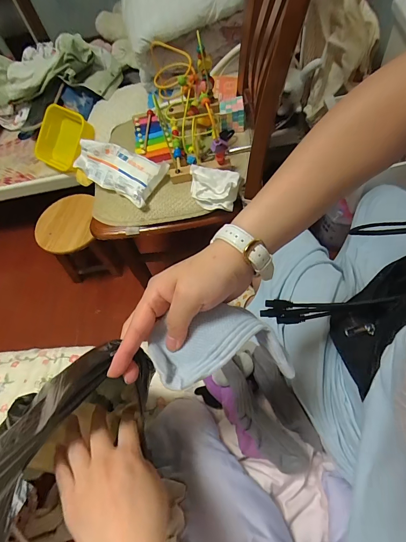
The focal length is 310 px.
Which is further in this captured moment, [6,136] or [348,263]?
[6,136]

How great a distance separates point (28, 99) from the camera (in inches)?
46.98

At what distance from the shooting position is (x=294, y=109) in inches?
40.73

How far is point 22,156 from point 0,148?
4.85 inches

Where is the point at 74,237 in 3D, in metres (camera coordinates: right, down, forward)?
(-0.410, -0.107, 1.001)

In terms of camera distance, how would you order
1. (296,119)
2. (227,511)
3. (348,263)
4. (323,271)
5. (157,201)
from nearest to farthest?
(227,511) < (323,271) < (348,263) < (157,201) < (296,119)

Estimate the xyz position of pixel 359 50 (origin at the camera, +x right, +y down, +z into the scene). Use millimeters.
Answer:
(442, -621, 888)

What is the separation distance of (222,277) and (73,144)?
108.2cm

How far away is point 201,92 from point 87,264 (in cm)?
74.8

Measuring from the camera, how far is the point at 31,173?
1169mm

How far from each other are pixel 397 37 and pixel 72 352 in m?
1.11

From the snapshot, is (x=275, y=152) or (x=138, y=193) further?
(x=275, y=152)

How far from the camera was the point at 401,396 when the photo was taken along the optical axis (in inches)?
8.99

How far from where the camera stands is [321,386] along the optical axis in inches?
17.74

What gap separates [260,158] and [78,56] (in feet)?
2.51

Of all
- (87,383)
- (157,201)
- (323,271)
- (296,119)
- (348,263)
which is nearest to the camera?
(87,383)

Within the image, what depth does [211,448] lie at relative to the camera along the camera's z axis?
43.0 cm

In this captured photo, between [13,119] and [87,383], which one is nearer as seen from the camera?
[87,383]

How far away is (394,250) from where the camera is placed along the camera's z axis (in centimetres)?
61.4

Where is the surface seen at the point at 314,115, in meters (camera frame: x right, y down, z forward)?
(0.363, -0.503, 1.020)

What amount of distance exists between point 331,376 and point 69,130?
1.12 m

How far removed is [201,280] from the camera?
9.53 inches

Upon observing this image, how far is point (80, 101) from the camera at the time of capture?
1.13m
